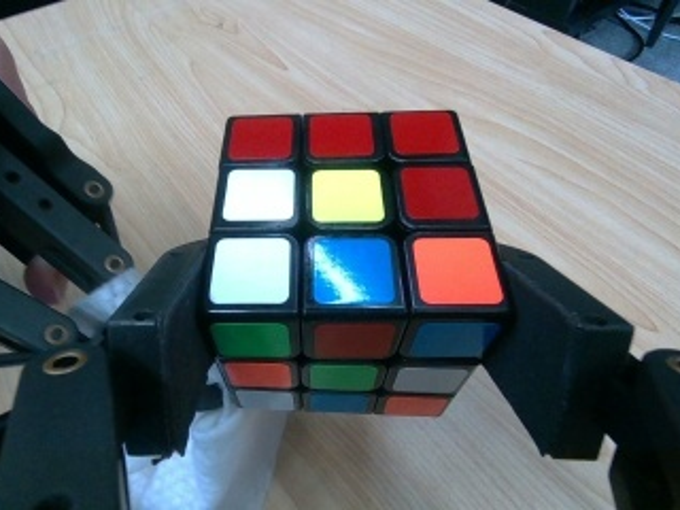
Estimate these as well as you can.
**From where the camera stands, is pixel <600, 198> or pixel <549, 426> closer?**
Pixel <549, 426>.

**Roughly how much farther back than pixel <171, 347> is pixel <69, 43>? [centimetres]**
30.2 cm.

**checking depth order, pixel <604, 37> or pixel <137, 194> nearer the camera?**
Pixel <137, 194>.

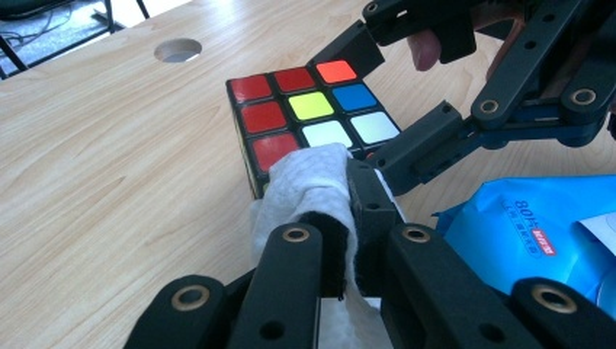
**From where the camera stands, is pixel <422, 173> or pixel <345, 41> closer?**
Pixel <422, 173>.

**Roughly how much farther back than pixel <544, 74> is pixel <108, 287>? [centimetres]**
7.5 cm.

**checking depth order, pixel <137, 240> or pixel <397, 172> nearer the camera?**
Pixel <397, 172>.

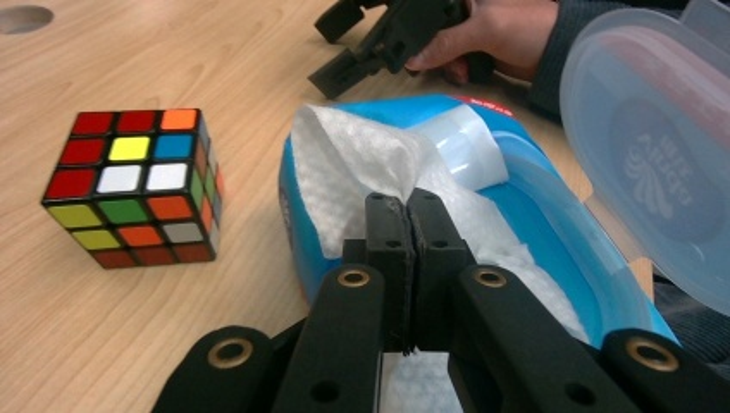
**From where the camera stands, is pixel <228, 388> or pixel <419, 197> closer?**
Pixel <228, 388>.

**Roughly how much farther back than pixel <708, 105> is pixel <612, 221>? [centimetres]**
3.6 cm.

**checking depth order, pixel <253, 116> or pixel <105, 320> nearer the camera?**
Pixel <105, 320>.

